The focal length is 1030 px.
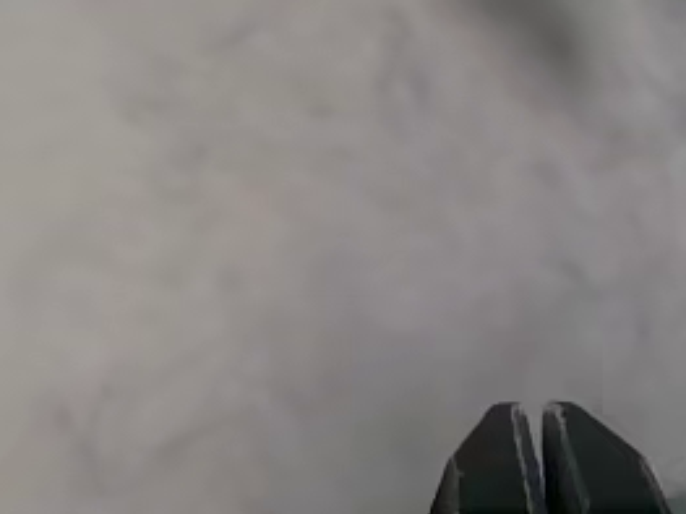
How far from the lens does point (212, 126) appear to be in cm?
15.8

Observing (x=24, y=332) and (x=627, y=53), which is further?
(x=627, y=53)

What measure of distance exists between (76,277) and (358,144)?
49 millimetres

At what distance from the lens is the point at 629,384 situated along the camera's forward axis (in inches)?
6.61

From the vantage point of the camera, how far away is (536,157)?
17.5cm

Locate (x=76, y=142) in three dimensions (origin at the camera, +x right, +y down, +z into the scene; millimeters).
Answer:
(-37, -16, 149)

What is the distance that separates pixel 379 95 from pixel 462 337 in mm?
42

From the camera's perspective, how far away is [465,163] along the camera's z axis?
0.559ft

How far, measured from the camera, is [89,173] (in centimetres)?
14.9

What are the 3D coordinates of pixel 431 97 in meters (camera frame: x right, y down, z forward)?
(0.015, -0.026, 0.172)

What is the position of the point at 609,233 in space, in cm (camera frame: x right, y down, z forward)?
(4.6, -0.4, 17.6)

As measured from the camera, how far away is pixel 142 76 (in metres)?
0.155

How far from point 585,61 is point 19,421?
4.48 inches

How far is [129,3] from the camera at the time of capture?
158mm

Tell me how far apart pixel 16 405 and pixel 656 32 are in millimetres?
131

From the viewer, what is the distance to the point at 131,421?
0.140m

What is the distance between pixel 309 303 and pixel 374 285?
0.011 metres

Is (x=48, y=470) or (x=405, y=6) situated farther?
(x=405, y=6)

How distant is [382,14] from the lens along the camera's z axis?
0.173 m

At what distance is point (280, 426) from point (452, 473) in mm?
65
